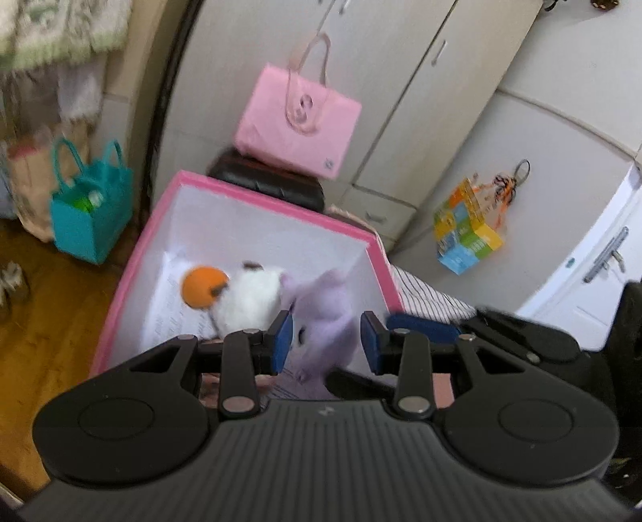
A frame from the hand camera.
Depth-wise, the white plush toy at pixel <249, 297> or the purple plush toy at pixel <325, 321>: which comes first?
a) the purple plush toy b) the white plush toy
a
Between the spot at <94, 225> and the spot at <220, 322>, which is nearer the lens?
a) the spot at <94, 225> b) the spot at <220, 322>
b
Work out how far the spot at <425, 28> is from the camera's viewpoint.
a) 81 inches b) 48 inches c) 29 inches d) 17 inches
c
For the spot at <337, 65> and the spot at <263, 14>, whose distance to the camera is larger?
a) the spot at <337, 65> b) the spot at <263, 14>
a
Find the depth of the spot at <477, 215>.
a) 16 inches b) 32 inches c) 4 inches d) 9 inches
b
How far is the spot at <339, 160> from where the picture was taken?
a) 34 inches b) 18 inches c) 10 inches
a
